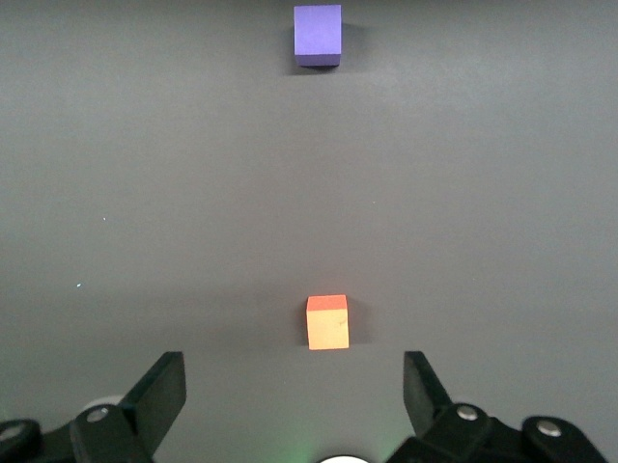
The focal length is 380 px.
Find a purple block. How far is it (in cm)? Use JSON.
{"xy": [319, 21], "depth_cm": 48.4}
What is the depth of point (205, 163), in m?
0.578
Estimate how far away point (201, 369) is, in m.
0.643
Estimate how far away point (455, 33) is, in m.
0.532
